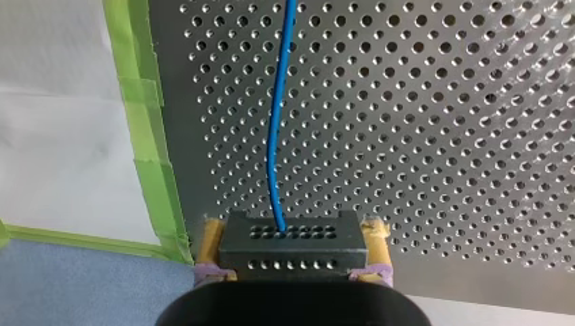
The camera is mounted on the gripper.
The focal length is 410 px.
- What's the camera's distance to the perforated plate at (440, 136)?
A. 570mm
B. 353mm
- B
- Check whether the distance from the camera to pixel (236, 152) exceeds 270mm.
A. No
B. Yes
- B
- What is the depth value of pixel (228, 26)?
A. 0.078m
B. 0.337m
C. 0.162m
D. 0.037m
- B
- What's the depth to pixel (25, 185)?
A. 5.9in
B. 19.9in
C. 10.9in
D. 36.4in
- B
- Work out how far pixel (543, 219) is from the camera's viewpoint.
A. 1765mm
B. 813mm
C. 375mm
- C
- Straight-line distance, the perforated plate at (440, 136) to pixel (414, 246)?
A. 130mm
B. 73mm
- A
